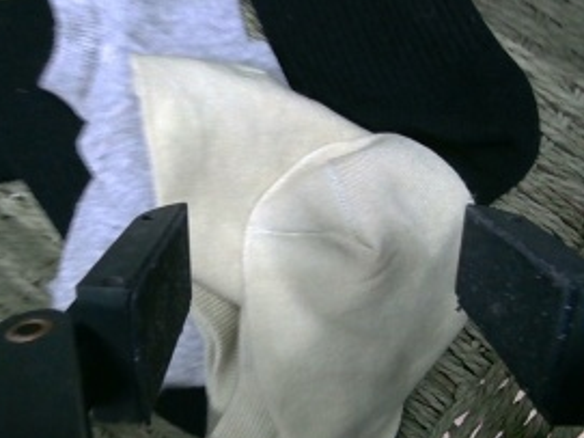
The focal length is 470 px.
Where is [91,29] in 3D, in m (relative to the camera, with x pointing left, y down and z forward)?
(0.068, -0.065, 0.156)

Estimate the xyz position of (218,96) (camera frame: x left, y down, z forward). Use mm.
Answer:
(22, -37, 138)

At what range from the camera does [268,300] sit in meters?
0.131

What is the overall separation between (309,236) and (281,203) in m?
0.016

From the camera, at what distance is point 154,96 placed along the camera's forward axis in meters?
0.133

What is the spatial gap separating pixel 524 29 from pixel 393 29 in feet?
0.163

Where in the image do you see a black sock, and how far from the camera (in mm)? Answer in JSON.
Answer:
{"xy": [388, 55], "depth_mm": 167}

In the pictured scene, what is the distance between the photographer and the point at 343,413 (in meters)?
0.138

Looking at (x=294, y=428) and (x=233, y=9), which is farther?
(x=233, y=9)

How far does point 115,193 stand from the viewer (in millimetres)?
150

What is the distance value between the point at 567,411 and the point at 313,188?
0.082m

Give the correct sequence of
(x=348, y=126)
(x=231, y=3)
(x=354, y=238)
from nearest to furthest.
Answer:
(x=354, y=238) → (x=348, y=126) → (x=231, y=3)

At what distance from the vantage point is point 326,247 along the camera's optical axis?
5.04 inches

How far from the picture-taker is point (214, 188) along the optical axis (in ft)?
0.457

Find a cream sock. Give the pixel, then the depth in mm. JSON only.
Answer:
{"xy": [335, 272], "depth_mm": 126}

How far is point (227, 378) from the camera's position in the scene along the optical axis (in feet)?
0.519

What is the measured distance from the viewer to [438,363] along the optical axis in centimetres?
17.7

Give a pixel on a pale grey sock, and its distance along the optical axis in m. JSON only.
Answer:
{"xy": [141, 14], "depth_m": 0.161}

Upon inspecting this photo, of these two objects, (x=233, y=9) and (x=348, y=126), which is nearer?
(x=348, y=126)

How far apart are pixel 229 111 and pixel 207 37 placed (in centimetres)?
4.7
